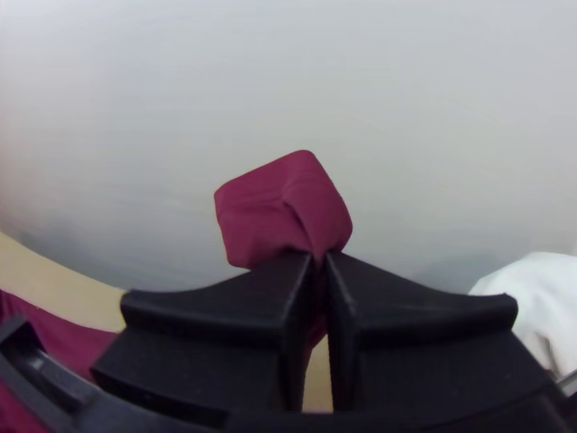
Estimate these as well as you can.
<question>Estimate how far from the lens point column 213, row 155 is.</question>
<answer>391 millimeters.</answer>
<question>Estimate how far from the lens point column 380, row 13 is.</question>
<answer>275 millimeters.</answer>
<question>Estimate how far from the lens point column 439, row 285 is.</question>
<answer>455 millimeters.</answer>
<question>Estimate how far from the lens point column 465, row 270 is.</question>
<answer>437 millimeters.</answer>
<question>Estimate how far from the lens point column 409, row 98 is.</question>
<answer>324 millimeters.</answer>
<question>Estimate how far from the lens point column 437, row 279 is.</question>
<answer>449 millimeters.</answer>
